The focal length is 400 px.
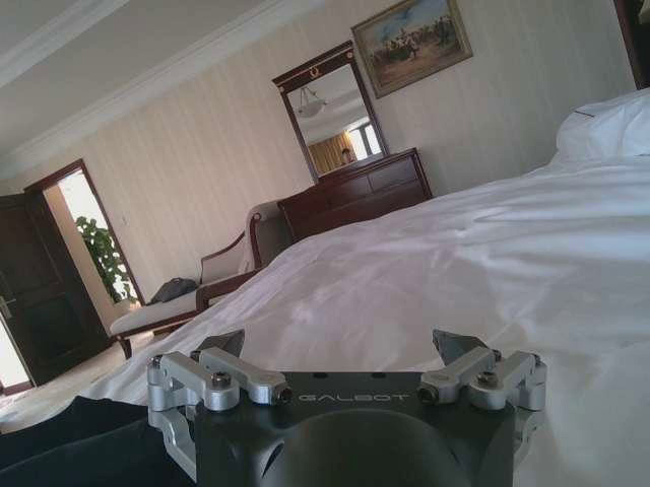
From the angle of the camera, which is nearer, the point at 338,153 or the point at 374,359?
the point at 374,359

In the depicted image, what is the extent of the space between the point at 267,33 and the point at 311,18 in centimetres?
40.3

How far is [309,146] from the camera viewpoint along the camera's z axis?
11.461ft

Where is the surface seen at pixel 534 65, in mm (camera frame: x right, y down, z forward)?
(1603, -1353, 2951)

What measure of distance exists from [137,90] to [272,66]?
4.646ft

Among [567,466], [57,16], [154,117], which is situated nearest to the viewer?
[567,466]

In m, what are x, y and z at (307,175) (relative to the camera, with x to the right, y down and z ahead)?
(-0.118, -0.640, 3.591)

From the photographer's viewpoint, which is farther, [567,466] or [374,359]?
[374,359]

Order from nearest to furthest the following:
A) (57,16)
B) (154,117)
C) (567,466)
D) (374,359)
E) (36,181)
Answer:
(567,466), (374,359), (57,16), (154,117), (36,181)

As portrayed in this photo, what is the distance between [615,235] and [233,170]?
11.851 ft

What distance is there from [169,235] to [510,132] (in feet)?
10.84

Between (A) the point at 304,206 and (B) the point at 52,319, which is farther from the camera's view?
(B) the point at 52,319

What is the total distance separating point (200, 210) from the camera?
3.95 meters

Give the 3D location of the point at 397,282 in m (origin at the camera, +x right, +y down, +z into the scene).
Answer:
(0.110, 0.052, 0.569)

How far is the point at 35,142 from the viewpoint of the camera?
4.30m

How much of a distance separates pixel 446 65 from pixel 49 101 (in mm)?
3463

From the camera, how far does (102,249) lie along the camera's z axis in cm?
478.6

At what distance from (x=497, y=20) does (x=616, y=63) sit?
890 mm

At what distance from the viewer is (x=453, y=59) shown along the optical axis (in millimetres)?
3082

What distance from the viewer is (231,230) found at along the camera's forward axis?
390.8 cm

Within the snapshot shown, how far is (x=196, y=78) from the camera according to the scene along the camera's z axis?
3.67m

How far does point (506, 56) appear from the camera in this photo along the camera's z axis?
2.99 meters

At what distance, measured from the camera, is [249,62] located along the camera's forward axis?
3513 millimetres
